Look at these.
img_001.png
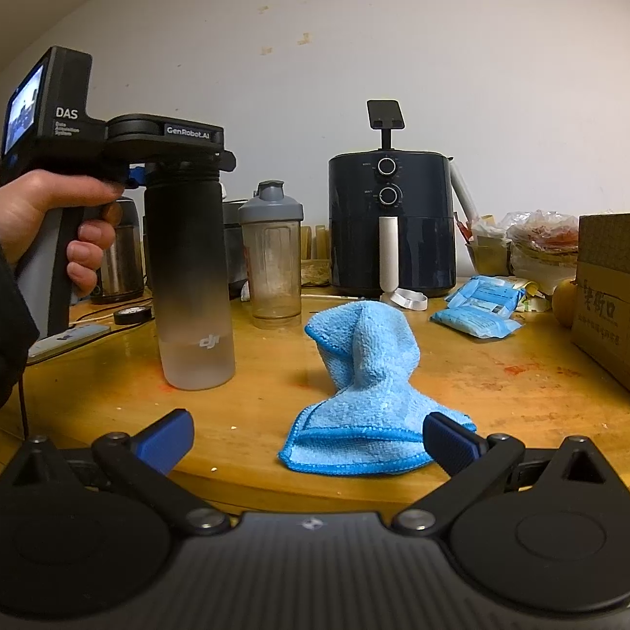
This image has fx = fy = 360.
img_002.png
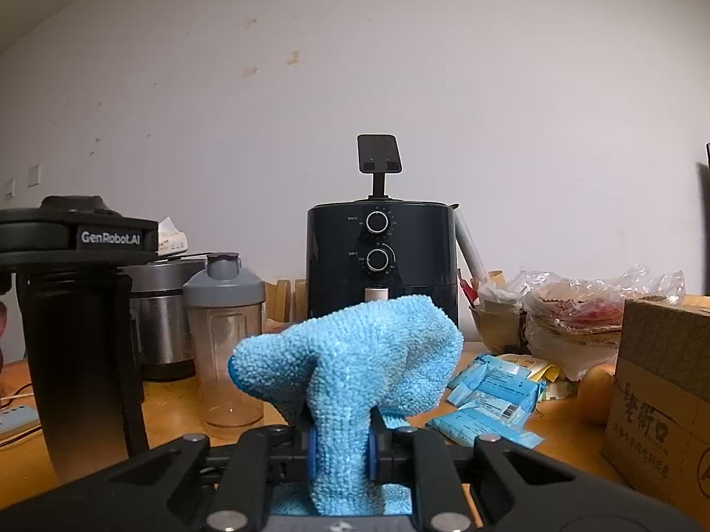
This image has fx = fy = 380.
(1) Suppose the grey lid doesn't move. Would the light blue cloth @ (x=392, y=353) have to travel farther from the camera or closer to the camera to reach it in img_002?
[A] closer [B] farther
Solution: B
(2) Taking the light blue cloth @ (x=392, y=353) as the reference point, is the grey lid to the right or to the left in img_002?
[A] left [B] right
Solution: A
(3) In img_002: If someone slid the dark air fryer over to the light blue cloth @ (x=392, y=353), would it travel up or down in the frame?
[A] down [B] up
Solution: A
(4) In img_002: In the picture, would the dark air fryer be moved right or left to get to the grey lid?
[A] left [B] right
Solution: A
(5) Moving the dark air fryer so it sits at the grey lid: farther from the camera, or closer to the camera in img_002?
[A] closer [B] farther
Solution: A
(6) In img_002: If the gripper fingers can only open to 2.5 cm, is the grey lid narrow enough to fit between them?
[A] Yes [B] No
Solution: B
